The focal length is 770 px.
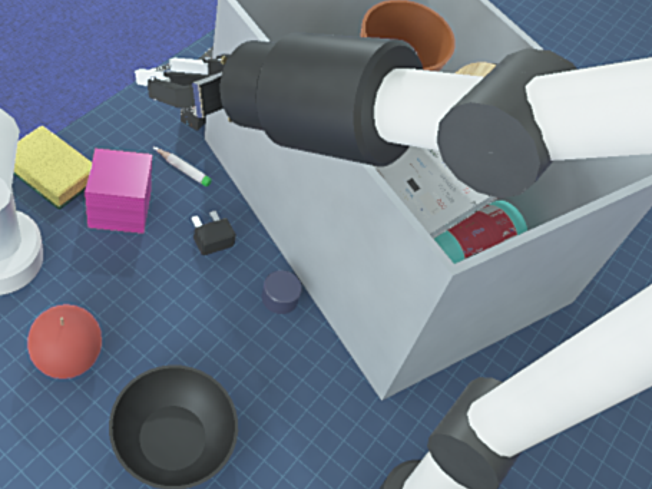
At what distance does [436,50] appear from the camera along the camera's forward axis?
0.757 meters

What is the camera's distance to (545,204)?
85.6 centimetres

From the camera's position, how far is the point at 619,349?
0.420 metres

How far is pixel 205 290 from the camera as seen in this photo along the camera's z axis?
805 mm

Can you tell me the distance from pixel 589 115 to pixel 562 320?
1.827ft

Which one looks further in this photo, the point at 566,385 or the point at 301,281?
the point at 301,281

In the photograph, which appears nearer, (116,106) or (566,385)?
(566,385)

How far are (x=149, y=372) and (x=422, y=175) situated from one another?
0.341 metres

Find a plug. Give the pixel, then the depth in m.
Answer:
[214,234], 0.820 m

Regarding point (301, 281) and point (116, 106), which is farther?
point (116, 106)

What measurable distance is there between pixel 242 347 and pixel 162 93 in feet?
1.133

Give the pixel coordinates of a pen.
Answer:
[185, 168]

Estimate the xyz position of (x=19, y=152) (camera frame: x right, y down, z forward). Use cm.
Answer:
(-34.5, -10.2, 83.0)

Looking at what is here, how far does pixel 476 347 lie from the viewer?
81.4 cm

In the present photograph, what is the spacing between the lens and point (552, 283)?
777 millimetres

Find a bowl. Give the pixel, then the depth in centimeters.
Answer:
(174, 428), 70.9 centimeters

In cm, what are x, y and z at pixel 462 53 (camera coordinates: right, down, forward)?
(15.2, -21.4, 87.5)

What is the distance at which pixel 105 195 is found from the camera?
2.554ft

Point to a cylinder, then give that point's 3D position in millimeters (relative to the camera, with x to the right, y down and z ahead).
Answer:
(281,291), at (-46, 48, 794)

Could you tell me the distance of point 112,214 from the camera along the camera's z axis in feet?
2.637

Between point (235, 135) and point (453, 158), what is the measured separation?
48.3 centimetres
